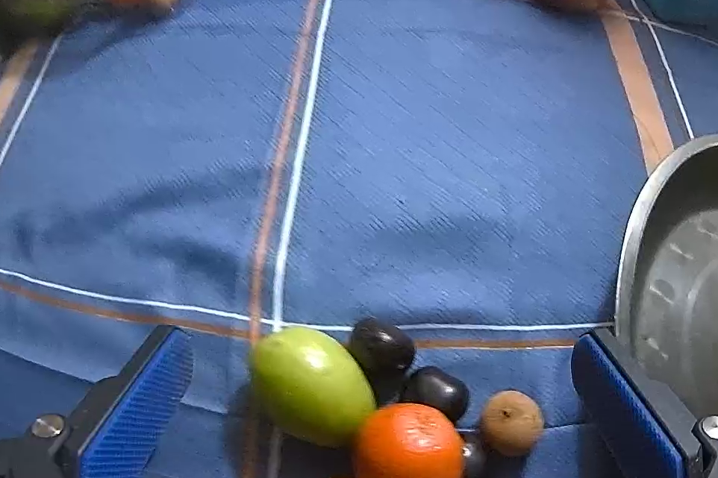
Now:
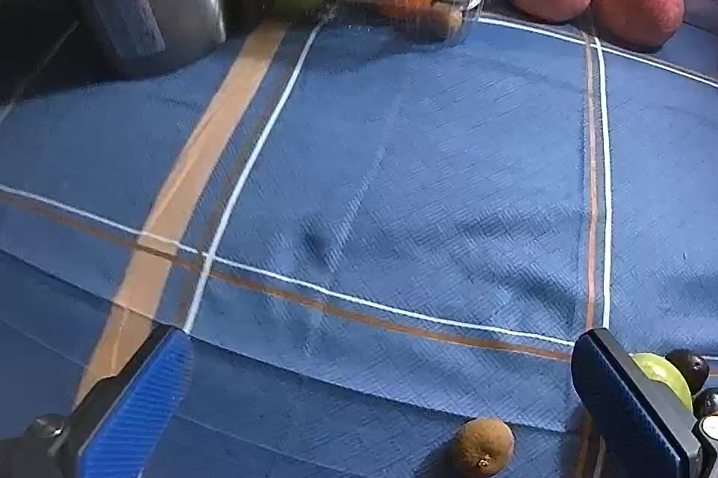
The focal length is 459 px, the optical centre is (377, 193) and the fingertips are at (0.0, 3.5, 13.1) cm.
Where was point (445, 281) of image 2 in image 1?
[115, 258]
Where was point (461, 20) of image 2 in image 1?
out of view
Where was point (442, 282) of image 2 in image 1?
[112, 260]
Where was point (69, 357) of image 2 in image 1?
out of view
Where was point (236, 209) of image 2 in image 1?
out of view
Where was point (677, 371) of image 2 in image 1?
[342, 351]
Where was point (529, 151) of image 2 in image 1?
[218, 112]
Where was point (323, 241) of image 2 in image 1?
[28, 234]
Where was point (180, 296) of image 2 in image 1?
out of view
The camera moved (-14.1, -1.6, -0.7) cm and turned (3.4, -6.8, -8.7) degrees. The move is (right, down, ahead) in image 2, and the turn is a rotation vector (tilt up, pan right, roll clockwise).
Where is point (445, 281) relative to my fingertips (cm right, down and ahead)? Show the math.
In image 1: (115, 258)
Lens distortion: too large to triangulate
Depth by eye ≈ 21.5 cm
Right of the camera = (x - centre x) × depth / focal length = (445 - 377) × 21.5 / 459 = 3.2 cm
Down from the camera = (y - centre y) × depth / focal length = (281 - 193) × 21.5 / 459 = 4.1 cm
Offset = (right, down, depth) - fingertips = (3.2, 4.1, 21.5) - (0.0, 3.5, 13.1) = (3.2, 0.6, 8.4) cm
Between the fingers? no
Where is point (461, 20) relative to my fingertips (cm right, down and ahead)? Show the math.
In image 1: out of view, so can't triangulate
Depth by eye ≈ 29.6 cm
Right of the camera ≈ 5.8 cm
Down from the camera ≈ -11.9 cm
Offset = (right, down, depth) - fingertips = (5.8, -11.9, 29.6) - (0.0, 3.5, 13.1) = (5.8, -15.4, 16.5) cm
Between the fingers? no
